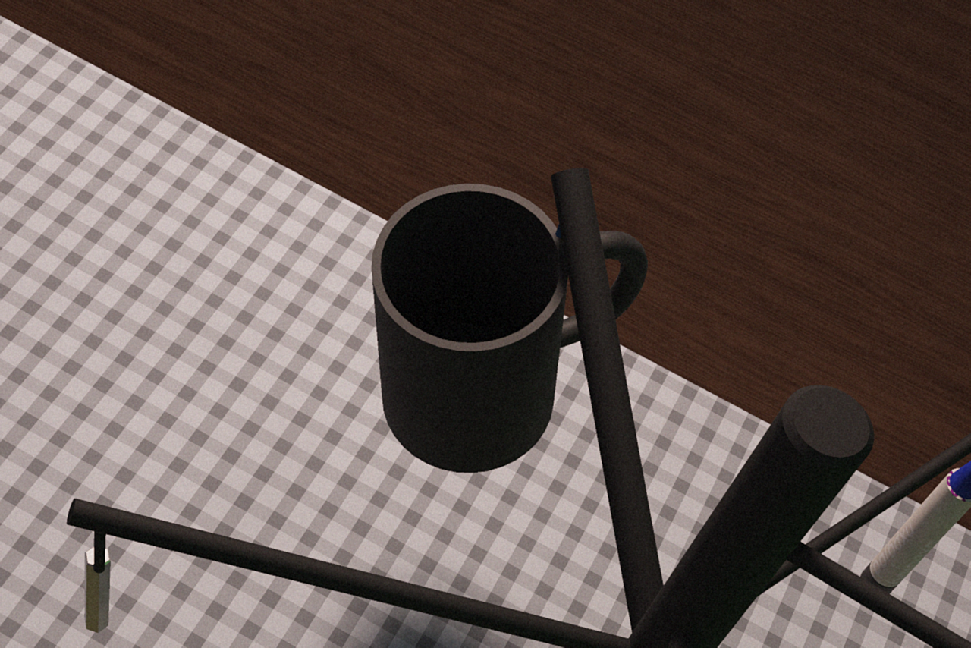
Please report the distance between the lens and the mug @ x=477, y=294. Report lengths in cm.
63.1 cm.
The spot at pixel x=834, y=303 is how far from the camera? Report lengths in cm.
196.4 cm.
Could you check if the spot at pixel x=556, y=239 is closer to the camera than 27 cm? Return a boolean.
False
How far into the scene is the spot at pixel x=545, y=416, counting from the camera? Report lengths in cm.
61.7 cm.
